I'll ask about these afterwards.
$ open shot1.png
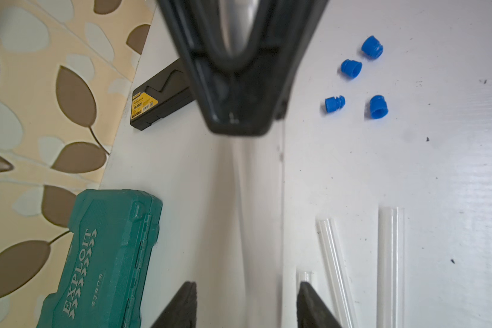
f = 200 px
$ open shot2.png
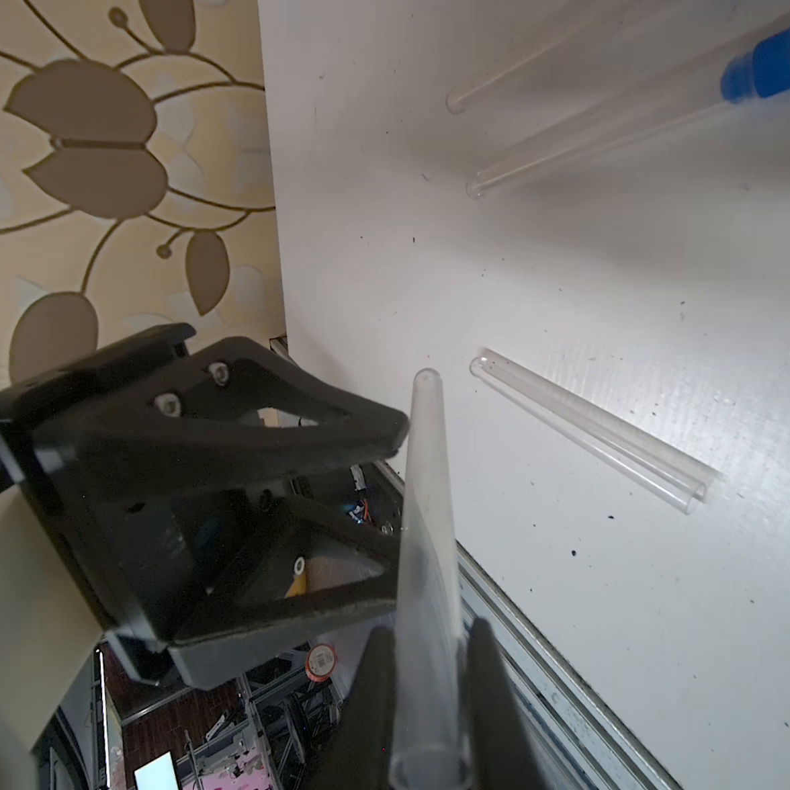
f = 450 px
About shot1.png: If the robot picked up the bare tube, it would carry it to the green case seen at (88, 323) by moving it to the left in the frame.
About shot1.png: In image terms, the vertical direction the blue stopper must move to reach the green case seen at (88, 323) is down.
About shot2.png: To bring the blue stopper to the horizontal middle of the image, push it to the left.
